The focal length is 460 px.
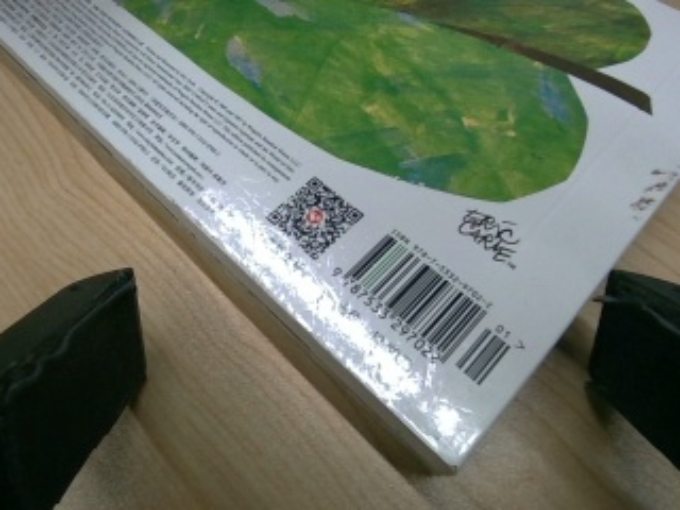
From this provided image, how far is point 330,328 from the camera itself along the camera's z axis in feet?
0.282

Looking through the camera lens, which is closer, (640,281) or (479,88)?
(640,281)

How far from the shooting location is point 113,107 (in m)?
0.109

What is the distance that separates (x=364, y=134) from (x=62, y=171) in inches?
3.08

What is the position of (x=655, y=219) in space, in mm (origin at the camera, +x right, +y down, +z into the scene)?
(76, -8, 114)

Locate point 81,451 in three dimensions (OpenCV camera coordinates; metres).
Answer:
(-0.037, 0.029, 0.065)

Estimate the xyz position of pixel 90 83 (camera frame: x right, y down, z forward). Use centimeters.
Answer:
(-6.2, -4.3, 11.2)

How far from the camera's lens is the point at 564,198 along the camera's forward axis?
3.93 inches

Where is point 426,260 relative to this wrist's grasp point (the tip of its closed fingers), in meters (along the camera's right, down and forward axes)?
(0.012, -0.005, -0.020)

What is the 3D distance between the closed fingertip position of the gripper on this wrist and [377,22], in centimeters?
6.9

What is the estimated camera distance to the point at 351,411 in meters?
0.094

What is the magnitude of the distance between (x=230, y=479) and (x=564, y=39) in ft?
0.431

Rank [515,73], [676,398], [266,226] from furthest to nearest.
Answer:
1. [515,73]
2. [266,226]
3. [676,398]

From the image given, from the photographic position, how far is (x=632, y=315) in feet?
0.240

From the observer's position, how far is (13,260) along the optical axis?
4.16 inches

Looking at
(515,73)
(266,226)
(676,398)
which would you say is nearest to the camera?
(676,398)

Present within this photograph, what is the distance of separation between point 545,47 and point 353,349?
0.093 metres

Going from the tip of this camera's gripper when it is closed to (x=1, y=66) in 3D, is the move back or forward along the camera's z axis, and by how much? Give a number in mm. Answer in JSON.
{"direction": "forward", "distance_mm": 18}

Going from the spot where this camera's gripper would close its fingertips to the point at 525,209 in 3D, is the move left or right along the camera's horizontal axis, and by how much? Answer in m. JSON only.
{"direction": "right", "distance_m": 0.034}

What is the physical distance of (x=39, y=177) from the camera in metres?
0.115

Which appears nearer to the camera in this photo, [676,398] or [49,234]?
[676,398]

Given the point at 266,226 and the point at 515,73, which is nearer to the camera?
the point at 266,226

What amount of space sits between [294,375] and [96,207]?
0.213 ft

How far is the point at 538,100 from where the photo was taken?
111mm

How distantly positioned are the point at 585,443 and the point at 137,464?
0.293 feet

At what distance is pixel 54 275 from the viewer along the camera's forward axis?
0.104m

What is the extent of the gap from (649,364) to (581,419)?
3.0cm
